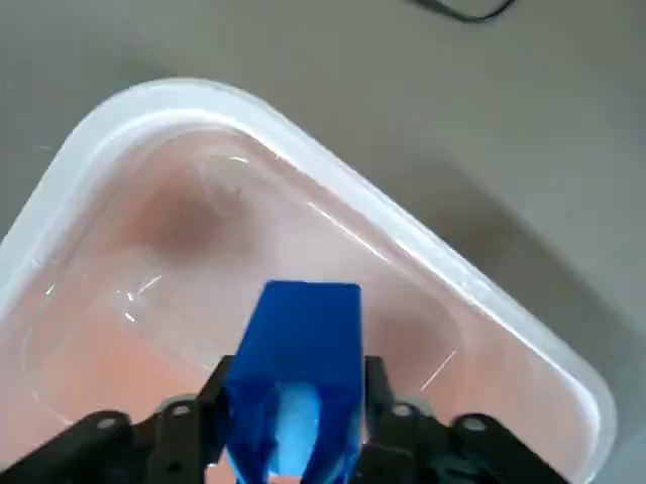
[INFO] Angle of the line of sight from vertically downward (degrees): 15
